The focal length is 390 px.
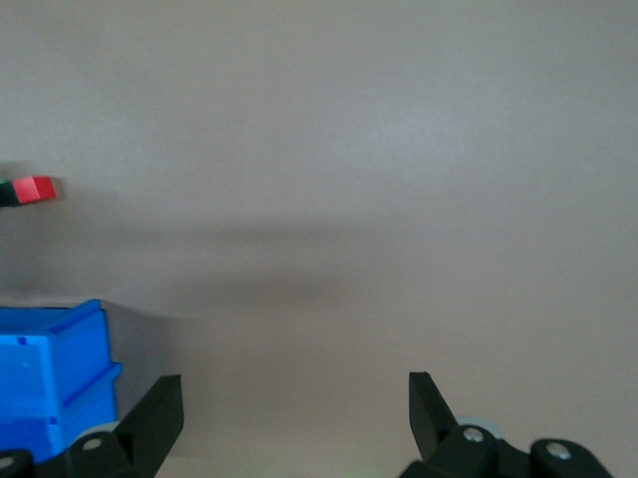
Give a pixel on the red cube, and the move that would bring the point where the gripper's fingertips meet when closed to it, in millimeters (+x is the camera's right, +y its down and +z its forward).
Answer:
[39,188], offset (-421, -139, 421)

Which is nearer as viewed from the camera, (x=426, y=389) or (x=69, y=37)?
(x=426, y=389)

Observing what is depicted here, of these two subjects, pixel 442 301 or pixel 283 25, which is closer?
pixel 283 25

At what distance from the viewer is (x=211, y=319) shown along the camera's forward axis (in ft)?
2.10

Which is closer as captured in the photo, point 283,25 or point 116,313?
point 283,25

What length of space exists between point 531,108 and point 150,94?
561 millimetres

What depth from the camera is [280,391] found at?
2.136 ft

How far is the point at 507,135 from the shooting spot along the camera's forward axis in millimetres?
548

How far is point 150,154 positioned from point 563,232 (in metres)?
0.64

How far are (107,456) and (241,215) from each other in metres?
0.52

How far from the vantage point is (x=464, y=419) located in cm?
62.9

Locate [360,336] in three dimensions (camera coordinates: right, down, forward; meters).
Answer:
(0.062, 0.154, 0.621)

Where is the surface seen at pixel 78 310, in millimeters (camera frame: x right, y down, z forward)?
(-384, 110, 604)

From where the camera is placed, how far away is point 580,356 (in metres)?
0.59

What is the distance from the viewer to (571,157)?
21.47 inches

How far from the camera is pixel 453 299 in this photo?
1.958ft

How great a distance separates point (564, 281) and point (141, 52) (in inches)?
28.55

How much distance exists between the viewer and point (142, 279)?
638 mm
